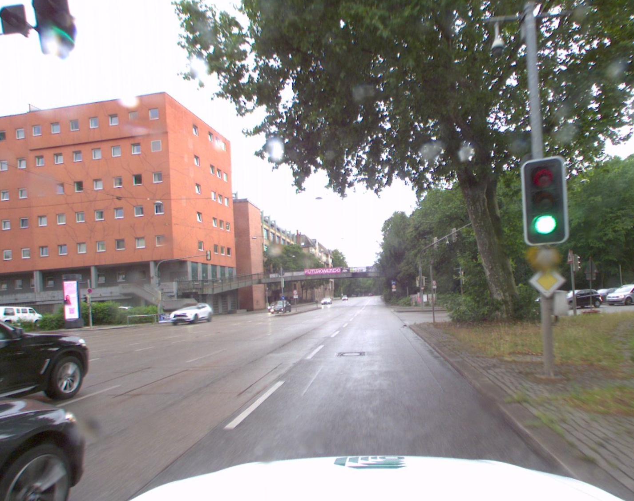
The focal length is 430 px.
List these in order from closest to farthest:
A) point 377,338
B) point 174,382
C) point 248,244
point 174,382
point 377,338
point 248,244

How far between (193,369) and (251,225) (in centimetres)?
6981

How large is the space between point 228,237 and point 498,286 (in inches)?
2226

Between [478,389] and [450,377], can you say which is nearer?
[478,389]

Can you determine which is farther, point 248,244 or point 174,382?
point 248,244

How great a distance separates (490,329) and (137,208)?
51801 mm

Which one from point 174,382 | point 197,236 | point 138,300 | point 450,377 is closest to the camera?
point 450,377

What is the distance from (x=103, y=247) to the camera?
58.2 m

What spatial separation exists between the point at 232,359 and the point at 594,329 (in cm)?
1188

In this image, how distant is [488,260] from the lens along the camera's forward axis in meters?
18.7

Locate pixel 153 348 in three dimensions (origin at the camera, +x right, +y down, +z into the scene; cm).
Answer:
(-572, 348, 1578)

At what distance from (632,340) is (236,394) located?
990cm

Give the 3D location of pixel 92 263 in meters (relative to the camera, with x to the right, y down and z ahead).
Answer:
(-28.16, 1.85, 58.46)

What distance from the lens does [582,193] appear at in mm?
51184

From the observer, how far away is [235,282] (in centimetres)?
6337

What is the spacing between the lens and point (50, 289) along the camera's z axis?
209 ft

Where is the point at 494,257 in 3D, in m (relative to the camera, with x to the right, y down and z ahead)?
(7.99, 0.30, 18.62)

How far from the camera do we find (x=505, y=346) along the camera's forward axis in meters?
9.92

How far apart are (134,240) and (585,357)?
5669 cm

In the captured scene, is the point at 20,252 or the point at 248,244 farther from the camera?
the point at 248,244

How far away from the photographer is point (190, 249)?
59460mm

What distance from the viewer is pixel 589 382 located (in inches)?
233

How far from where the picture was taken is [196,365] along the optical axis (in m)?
10.8
